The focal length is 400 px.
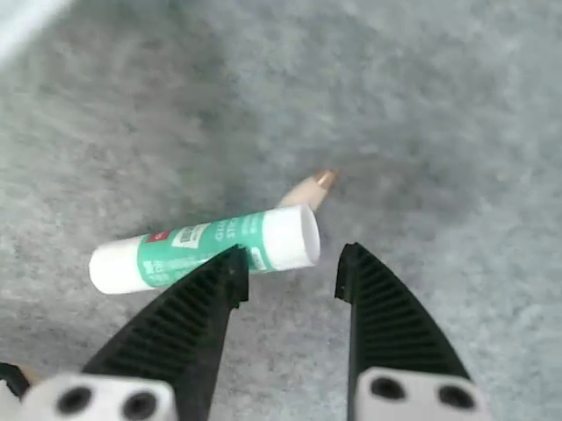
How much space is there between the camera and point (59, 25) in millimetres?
108

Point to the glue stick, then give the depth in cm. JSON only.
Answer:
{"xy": [203, 246], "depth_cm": 13.1}

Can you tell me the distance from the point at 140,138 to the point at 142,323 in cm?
5.9

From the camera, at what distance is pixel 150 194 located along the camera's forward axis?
13.8cm

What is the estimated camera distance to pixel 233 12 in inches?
4.15

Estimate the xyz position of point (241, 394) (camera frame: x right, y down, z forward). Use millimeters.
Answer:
(-18, 97, 206)

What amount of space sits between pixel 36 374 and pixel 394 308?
0.624 ft

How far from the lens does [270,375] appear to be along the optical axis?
0.20m

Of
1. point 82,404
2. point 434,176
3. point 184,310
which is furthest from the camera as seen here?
point 434,176

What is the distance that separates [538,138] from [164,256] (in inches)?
4.86

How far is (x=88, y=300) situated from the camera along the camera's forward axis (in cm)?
16.9

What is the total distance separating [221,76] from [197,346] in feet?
0.24

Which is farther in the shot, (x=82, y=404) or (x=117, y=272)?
(x=117, y=272)

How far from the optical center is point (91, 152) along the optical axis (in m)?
0.13

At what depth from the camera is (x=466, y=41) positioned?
4.22 inches

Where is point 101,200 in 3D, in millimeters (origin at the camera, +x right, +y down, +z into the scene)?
(-61, -2, 140)

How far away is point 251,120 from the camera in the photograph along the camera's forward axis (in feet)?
0.40

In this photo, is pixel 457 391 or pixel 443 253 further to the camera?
pixel 443 253
